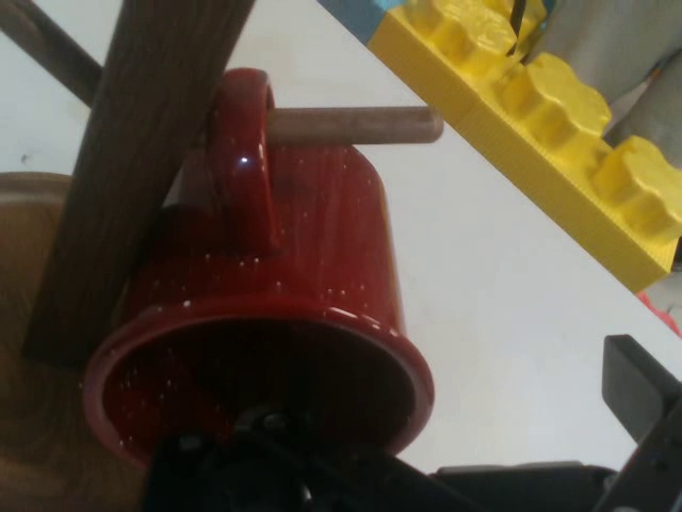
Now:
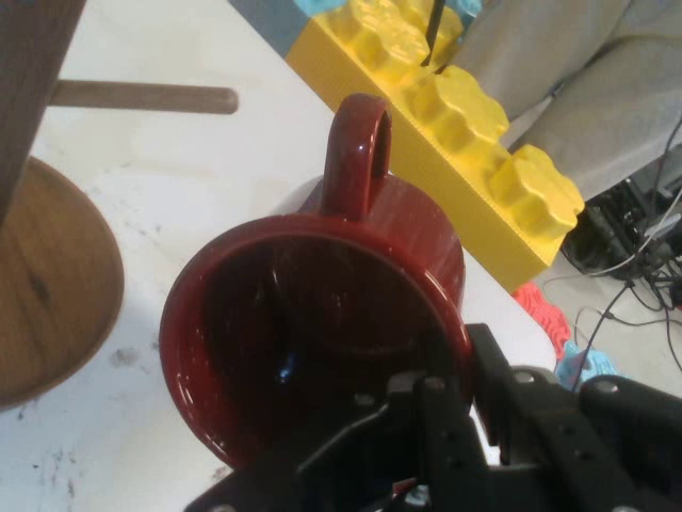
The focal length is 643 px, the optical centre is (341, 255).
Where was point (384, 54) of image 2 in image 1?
[469, 45]
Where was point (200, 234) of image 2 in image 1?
hidden
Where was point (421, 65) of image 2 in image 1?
[507, 55]
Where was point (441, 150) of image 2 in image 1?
[538, 148]
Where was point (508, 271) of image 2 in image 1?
[620, 278]
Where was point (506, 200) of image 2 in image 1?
[616, 199]
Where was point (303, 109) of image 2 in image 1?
hidden
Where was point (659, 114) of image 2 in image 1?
out of view
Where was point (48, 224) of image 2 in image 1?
hidden
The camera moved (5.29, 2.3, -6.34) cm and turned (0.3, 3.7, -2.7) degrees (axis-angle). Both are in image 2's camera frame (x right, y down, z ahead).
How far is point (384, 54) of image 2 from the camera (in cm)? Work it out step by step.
In image 1: (469, 45)
Lens distortion: small
With the camera's turn undone = (469, 45) rotated by (-0.3, -3.7, 2.7) degrees = (436, 56)
Disparity in x = 436 − 384 = 52 px
Pixels from centre = 436 − 341 = 95 px
Depth = (focal length × move right − pixels from centre × move ahead) ÷ disparity = (643 × 5.29 − 95 × (-6.34)) ÷ 52 = (3401.47 − (-602.3)) ÷ 52 = 4003.77 ÷ 52 = 77.0 cm
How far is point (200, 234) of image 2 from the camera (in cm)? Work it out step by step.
In image 1: hidden, so can't triangulate
Depth by eye ≈ 40.5 cm
